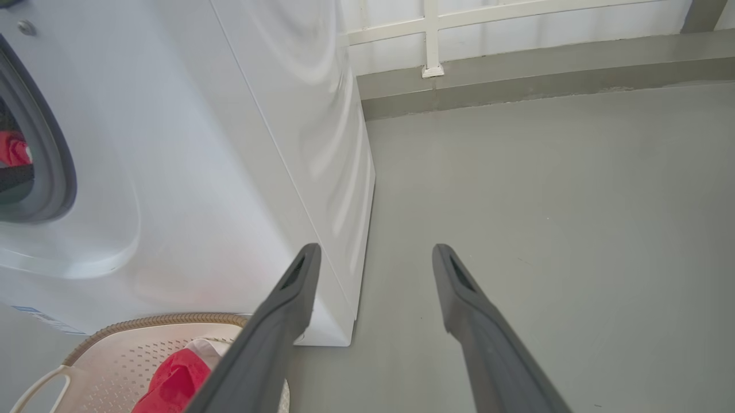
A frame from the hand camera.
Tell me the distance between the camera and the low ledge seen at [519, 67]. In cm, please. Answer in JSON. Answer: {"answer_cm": 93.5}
